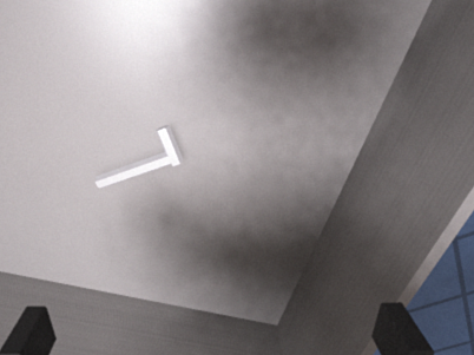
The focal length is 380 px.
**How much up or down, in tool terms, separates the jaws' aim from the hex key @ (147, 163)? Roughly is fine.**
7 mm up

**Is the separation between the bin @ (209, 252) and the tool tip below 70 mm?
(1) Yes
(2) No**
2

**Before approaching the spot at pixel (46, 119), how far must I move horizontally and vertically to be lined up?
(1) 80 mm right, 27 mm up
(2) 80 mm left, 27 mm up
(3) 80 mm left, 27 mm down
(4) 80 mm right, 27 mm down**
2

